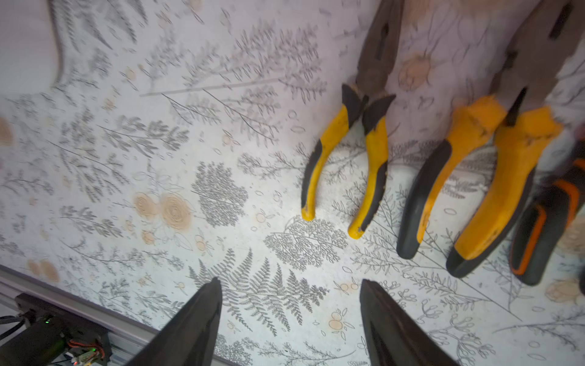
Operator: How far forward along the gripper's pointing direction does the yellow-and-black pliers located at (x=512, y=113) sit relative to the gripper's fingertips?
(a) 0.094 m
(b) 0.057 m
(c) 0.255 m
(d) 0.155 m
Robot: b
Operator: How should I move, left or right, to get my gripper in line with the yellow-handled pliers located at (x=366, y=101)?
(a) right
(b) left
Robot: a
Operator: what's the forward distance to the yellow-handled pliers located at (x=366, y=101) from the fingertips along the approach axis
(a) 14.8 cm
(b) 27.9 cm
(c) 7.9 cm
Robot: c
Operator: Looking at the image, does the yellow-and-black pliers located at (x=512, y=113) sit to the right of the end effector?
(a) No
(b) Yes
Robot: b
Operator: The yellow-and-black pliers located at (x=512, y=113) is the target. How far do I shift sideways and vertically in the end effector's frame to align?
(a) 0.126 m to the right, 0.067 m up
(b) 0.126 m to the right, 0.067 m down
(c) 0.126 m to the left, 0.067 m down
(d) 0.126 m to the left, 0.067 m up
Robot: a
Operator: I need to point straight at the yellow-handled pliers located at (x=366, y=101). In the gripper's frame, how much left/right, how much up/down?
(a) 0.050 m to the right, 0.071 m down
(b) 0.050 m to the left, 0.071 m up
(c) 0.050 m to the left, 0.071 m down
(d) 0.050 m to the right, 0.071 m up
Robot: d
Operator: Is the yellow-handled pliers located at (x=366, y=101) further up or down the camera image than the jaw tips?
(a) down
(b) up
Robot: b
